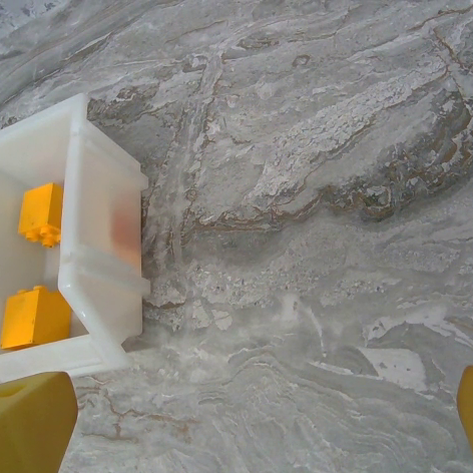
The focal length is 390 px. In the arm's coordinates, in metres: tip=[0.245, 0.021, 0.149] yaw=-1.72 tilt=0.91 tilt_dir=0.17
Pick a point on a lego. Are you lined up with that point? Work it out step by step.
Lego: pixel (37, 313)
Going straight down, the gripper lands at: (362, 398)
Gap right in the image ≈ -0.214 m
Gap up in the image ≈ 0.061 m
Image right, in the arm's axes = (cos(yaw), sin(yaw)) = (cos(-1.72), sin(-1.72)) = (-0.149, -0.989)
Image up, in the arm's axes = (-sin(yaw), cos(yaw)) = (0.989, -0.149)
Move = gap right × image right + gap up × image up = -0.214 × (-0.149, -0.989) + 0.061 × (0.989, -0.149) = (0.092, 0.203) m
Target = tip + move = (0.245, 0.021) + (0.092, 0.203) = (0.337, 0.224) m
Length of the move = √(0.092² + 0.203²) = 0.223 m
Lined up (within 0.02 m)? 0.223 ≥ 0.02, so no
